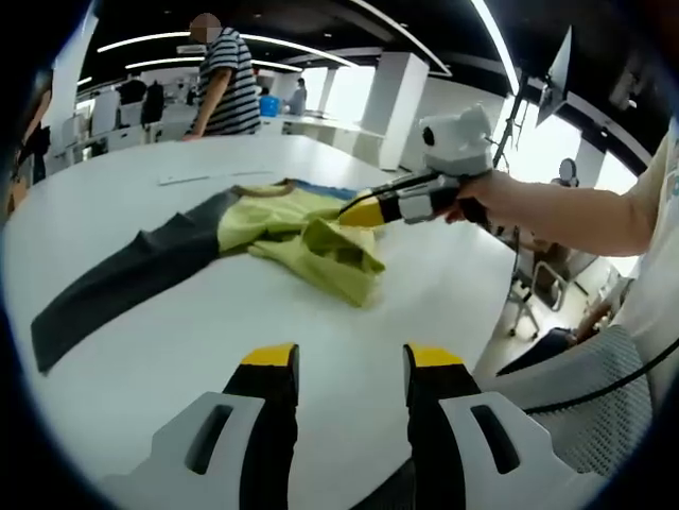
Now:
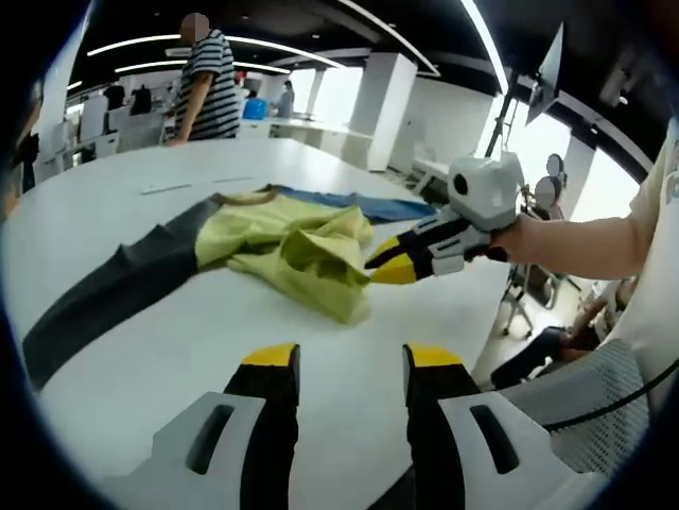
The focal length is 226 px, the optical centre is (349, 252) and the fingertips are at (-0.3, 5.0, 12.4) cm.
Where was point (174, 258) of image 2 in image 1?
[195, 244]
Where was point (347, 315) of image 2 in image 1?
[362, 298]
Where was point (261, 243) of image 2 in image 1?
[281, 232]
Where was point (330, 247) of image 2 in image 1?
[348, 235]
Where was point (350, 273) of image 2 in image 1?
[366, 260]
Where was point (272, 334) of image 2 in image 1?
[288, 318]
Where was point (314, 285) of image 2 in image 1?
[332, 270]
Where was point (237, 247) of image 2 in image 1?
[257, 234]
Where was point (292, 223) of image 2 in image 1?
[310, 214]
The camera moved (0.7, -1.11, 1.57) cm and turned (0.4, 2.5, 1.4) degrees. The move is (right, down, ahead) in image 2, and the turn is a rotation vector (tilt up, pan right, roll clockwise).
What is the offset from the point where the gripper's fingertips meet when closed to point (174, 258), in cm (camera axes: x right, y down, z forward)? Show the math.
Same point in image 1: (195, 244)
Lens distortion: too large to triangulate
Depth by eye ≈ 19.9 cm
Right of the camera ≈ -19.8 cm
Down from the camera ≈ 0.7 cm
Offset = (right, down, depth) − fingertips = (-19.8, 0.7, 19.9) − (-0.3, 5.0, 12.4) = (-19.5, -4.3, 7.5) cm
Between the fingers? no
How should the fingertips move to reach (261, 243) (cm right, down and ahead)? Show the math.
Same point in image 1: (281, 232)
Lens distortion: small
Corrected for the turn = (281, 232) rotated by (-0.4, -2.5, -1.4) degrees = (270, 235)
Shift in x = 270 − 261 = 9 px, too small to triangulate
Depth by eye ≈ 26.3 cm
Right of the camera ≈ -10.8 cm
Down from the camera ≈ -1.0 cm
Offset = (right, down, depth) − fingertips = (-10.8, -1.0, 26.3) − (-0.3, 5.0, 12.4) = (-10.5, -6.0, 13.9) cm
Between the fingers? no
